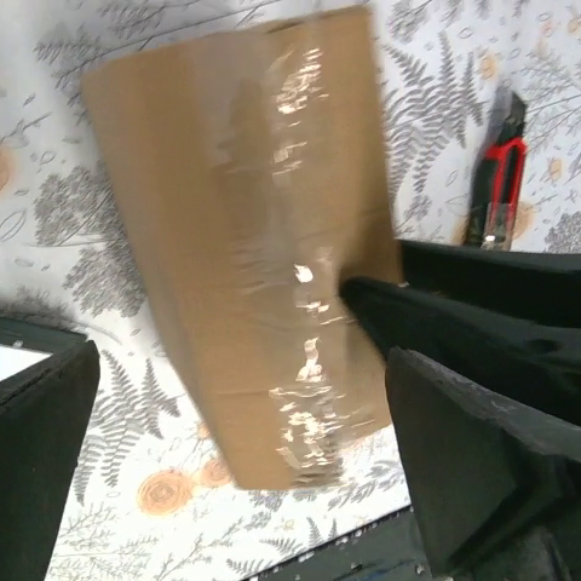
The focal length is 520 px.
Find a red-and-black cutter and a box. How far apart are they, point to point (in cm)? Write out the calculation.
Red-and-black cutter: at (499, 172), depth: about 35.8 cm
Box: at (242, 148), depth: about 16.5 cm
Gap in the image plane: about 18.0 cm
Depth gap = 35.8 - 16.5 = 19.3 cm
Straight-line distance = sqrt(gap in the image plane^2 + depth gap^2) = sqrt(18.0^2 + 19.3^2) = 26.4 cm
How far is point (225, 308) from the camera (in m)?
0.192
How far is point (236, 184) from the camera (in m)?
0.170
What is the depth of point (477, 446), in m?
0.093
